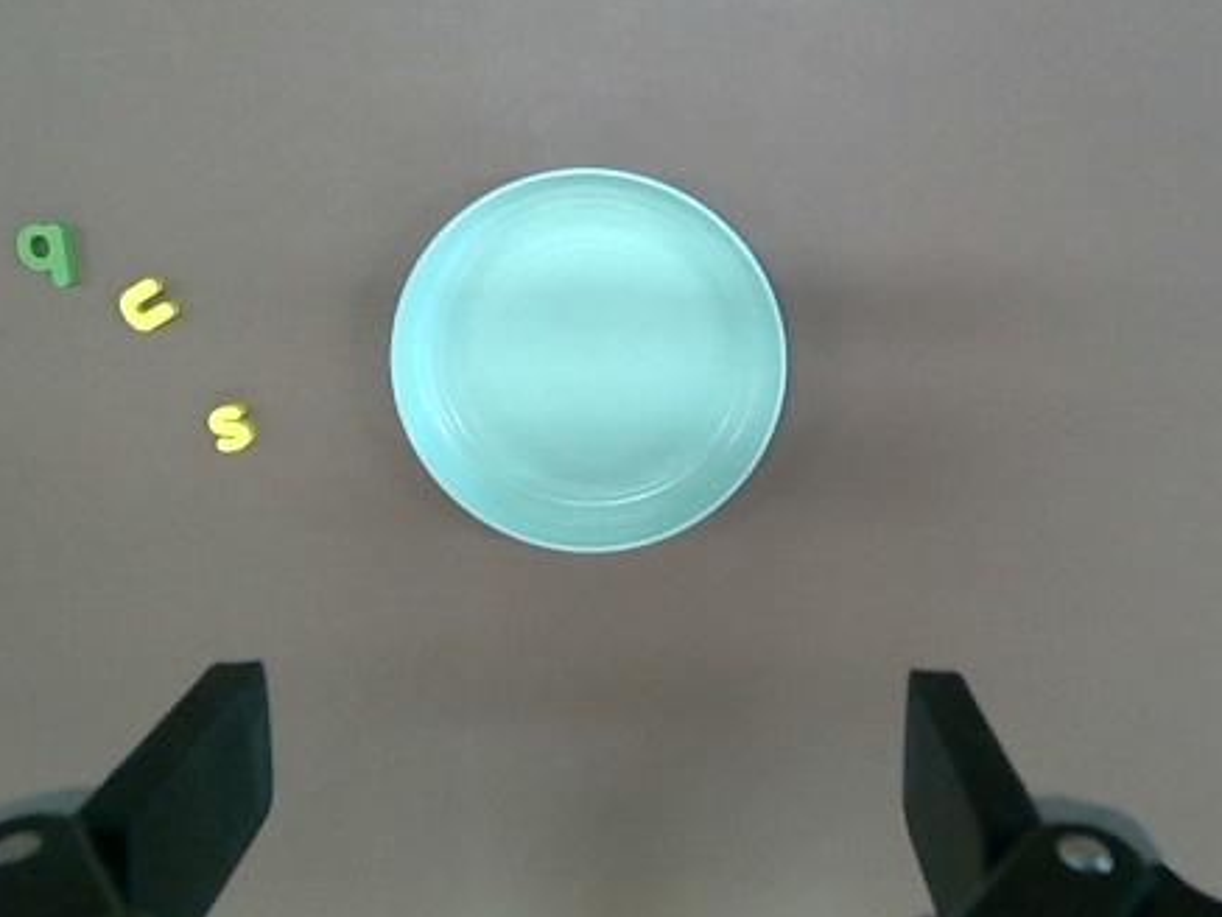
the green plate width across = 20 cm
